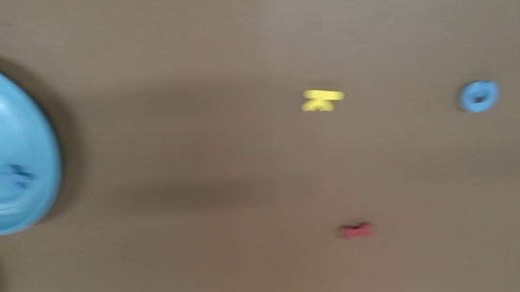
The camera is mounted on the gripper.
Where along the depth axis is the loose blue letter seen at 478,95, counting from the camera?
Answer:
36.9 cm
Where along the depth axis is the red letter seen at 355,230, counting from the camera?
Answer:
43.0 cm
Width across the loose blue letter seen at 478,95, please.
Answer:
3.8 cm
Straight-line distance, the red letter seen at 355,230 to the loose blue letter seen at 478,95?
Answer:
19.3 cm
